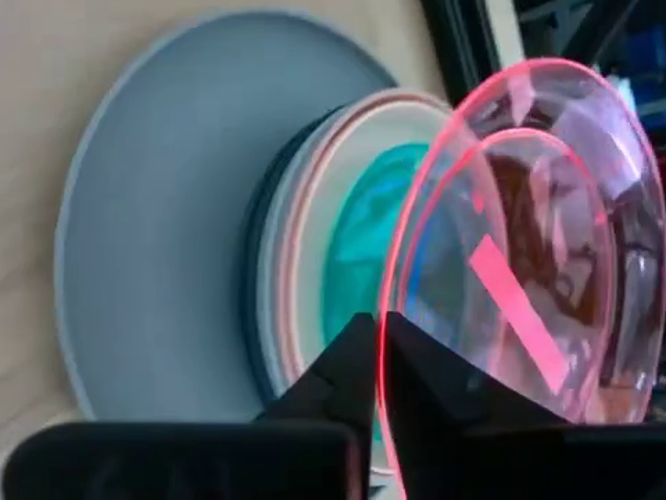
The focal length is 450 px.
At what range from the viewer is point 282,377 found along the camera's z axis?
0.161m

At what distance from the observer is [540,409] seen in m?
0.062

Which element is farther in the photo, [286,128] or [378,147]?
[286,128]

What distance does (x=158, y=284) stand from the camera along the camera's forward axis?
166mm

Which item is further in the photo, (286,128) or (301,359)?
(286,128)

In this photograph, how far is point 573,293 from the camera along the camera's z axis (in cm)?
17.6

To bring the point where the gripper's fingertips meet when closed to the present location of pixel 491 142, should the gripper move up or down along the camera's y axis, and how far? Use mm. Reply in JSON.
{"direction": "up", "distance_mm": 54}

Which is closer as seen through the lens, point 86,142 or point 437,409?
point 437,409

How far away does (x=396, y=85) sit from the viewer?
26.6cm

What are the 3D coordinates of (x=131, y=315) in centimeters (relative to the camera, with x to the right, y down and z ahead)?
(-7.2, 2.3, 15.8)

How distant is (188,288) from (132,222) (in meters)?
0.033

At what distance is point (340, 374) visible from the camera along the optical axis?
7.2 cm

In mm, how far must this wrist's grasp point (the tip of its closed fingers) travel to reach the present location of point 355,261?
62

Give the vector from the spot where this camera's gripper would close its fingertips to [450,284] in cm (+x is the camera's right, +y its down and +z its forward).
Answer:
(2.7, -0.8, 3.2)

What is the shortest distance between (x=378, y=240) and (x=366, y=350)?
0.314 ft

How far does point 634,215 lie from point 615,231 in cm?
1.1

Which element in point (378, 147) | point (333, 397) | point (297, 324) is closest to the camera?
point (333, 397)

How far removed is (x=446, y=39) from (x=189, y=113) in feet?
0.723

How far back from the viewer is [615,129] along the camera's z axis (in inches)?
6.70

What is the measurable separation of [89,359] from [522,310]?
0.148 meters

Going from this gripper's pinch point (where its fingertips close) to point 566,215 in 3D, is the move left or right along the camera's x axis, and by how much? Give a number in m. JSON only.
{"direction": "right", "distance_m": 0.080}

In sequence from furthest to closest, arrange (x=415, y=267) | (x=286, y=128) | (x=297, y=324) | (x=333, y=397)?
(x=286, y=128) > (x=297, y=324) > (x=415, y=267) > (x=333, y=397)

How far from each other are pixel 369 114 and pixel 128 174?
0.094 metres

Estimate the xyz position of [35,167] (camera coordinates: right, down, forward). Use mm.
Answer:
(-97, -27, 144)

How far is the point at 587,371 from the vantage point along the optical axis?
0.579ft

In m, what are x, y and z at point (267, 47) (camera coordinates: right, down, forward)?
(-0.029, -0.090, 0.199)

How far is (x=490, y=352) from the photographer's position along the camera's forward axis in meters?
0.150
